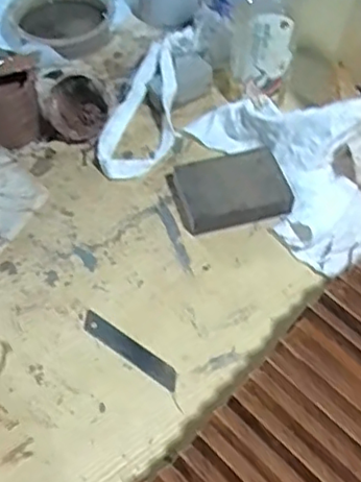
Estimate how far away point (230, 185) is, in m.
0.612
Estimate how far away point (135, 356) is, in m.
0.542
